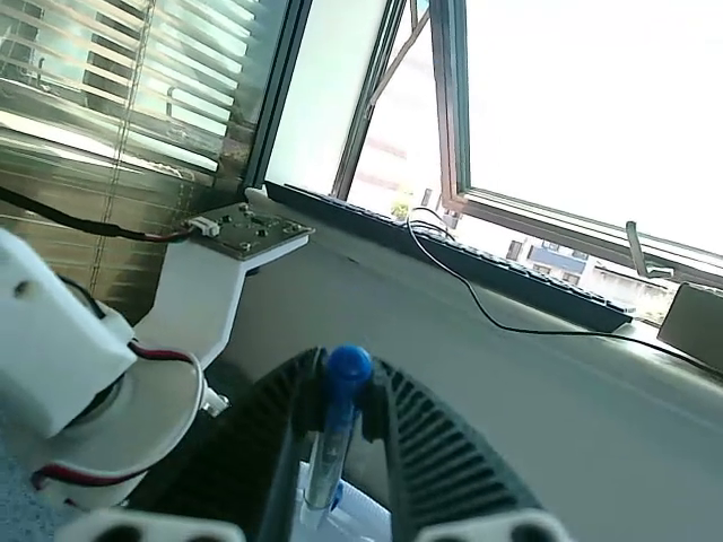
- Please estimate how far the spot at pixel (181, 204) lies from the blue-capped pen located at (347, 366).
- 589 mm
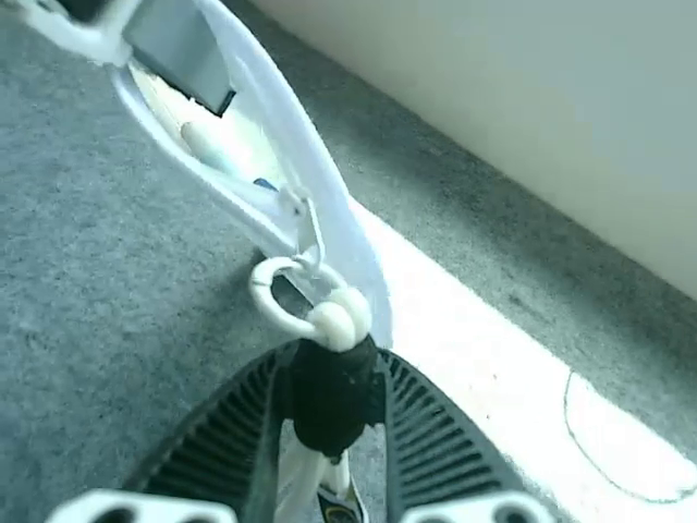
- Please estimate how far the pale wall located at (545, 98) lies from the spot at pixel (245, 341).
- 313 mm
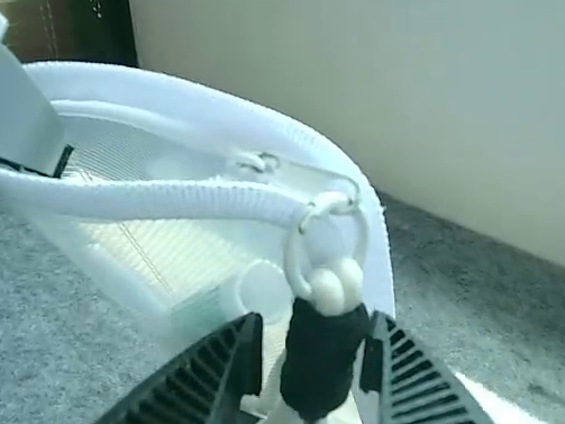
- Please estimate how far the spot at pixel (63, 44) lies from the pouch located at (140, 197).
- 566 mm
